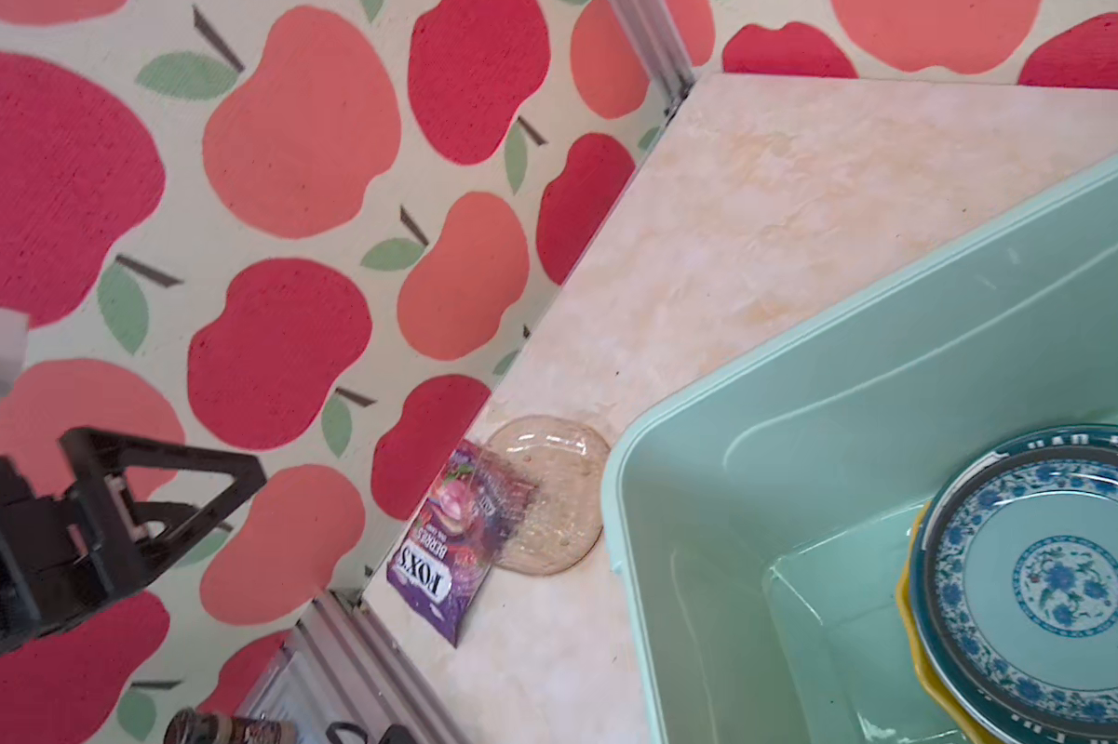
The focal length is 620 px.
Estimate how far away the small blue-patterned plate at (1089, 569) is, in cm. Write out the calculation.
Actual span ~ 14.9 cm
Edge pixels: (1087, 735), (1098, 448)
Apparent span = sqrt((1098 - 1087)**2 + (735 - 448)**2) = 287 px
Distance = focal length * actual span / apparent span = 620 * 14.9 / 287 = 32.2 cm
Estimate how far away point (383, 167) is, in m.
0.61
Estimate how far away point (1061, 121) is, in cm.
50.7
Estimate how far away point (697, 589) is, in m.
0.36
